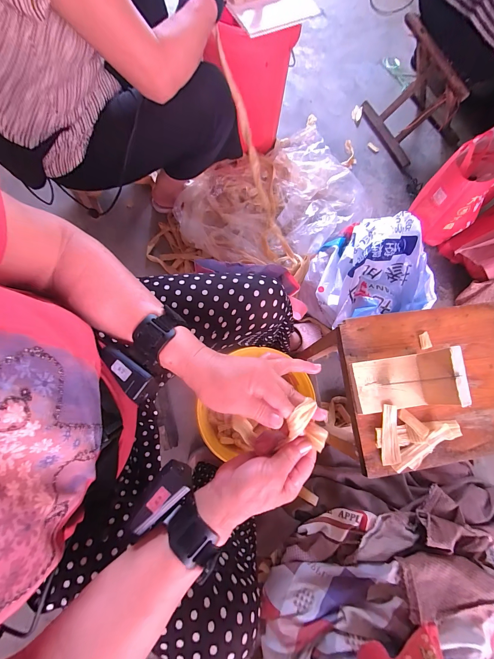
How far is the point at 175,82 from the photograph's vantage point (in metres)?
0.535

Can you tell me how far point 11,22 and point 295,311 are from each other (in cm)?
61.7

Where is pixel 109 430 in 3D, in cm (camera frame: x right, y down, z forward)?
(-14.6, 11.1, 29.8)

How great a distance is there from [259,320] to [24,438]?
0.898 ft

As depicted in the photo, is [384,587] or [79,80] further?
[79,80]

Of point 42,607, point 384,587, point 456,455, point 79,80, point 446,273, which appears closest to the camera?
point 42,607

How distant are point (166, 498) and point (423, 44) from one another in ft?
4.169

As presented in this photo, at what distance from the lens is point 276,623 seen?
20.19 inches

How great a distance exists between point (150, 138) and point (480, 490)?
1.127 m

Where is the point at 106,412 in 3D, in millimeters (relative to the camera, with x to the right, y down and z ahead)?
(-157, 97, 316)

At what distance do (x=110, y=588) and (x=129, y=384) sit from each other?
0.183 metres

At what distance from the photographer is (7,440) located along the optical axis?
18.8 cm

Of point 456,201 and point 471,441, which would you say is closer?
point 471,441

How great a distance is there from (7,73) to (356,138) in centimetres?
99.4

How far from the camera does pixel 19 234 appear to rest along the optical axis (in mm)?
253

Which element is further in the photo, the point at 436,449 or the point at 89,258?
the point at 436,449

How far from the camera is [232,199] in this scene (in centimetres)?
81.8

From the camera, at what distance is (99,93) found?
628 millimetres

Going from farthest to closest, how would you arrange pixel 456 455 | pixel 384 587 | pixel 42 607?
pixel 384 587 > pixel 456 455 > pixel 42 607

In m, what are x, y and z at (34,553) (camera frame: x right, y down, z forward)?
(-0.148, 0.159, 0.194)

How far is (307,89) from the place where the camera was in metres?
1.058

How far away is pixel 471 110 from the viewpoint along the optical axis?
0.961m

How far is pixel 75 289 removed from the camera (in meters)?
0.306
